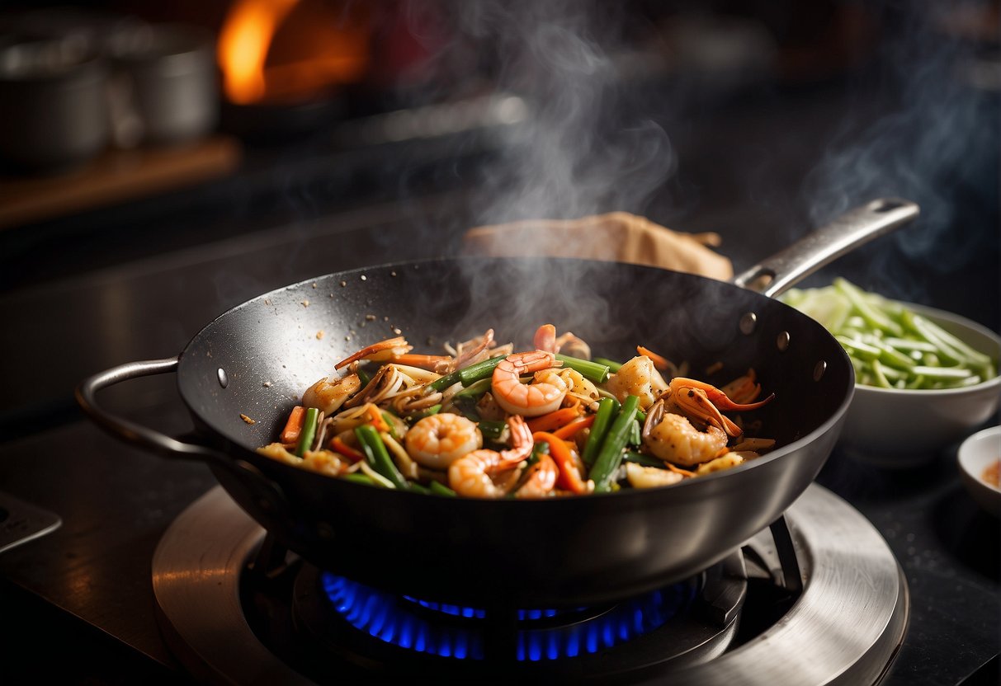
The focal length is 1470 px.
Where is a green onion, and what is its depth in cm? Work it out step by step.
Location: (614, 446)
Edge pixels: (596, 492), (634, 395)
Size in the image = √((634 − 596)² + (492 − 395)²) = 104 px
True size ≈ 4.8 cm
Distance = focal length × true size ÷ size in the image = 1470 × 4.8 ÷ 104 = 67.8 cm
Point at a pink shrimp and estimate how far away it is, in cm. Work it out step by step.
Location: (490, 464)
Edge pixels: (455, 492), (531, 431)
Size in the image = √((531 − 455)² + (492 − 431)²) = 97 px
True size ≈ 4.3 cm
Distance = focal length × true size ÷ size in the image = 1470 × 4.3 ÷ 97 = 65.2 cm
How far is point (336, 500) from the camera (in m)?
0.59
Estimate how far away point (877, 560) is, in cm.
73.0
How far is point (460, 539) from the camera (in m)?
0.58
